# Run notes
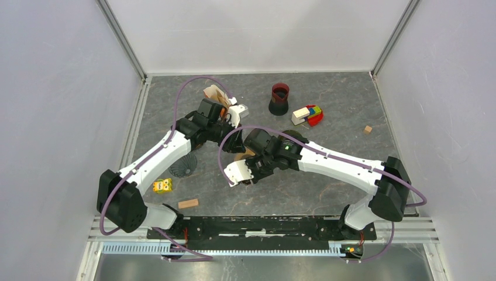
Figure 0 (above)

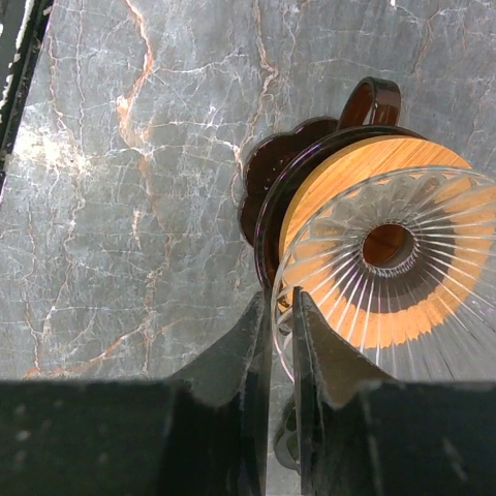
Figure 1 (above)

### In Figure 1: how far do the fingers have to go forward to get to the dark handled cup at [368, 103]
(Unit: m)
0.095

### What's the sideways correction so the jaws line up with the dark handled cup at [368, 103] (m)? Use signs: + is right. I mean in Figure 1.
0.038

